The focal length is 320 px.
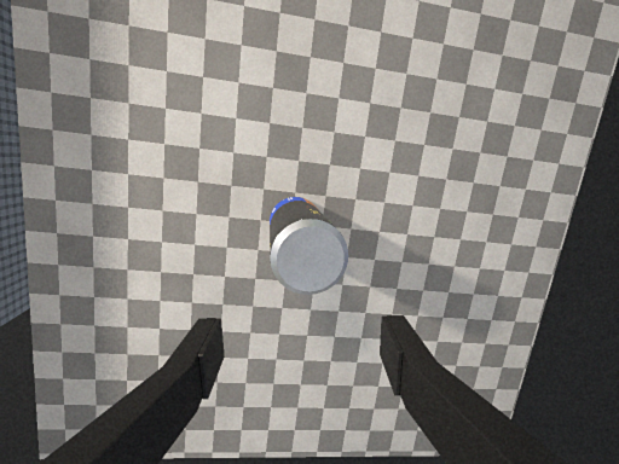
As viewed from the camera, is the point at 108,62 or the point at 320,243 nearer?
the point at 320,243

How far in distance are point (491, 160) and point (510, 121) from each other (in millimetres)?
44

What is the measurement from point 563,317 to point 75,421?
4.986 feet

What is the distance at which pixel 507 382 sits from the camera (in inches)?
16.79

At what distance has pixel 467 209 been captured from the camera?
0.365 metres

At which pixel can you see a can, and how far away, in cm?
(305, 248), 21.1 cm

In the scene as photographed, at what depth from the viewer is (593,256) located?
1195 millimetres

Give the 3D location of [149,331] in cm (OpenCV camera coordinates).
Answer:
(-17.3, 10.8, 35.1)

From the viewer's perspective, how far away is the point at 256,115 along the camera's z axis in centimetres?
31.5

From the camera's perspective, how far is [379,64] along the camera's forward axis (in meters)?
0.319

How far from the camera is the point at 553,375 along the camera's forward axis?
1.297 meters

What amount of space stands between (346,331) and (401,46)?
309mm

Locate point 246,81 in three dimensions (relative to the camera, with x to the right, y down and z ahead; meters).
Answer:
(-0.060, -0.143, 0.307)

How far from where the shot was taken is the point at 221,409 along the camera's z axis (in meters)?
0.383

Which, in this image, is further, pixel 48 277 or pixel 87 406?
pixel 87 406

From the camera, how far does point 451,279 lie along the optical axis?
1.254ft

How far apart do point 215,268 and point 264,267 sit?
0.051 meters
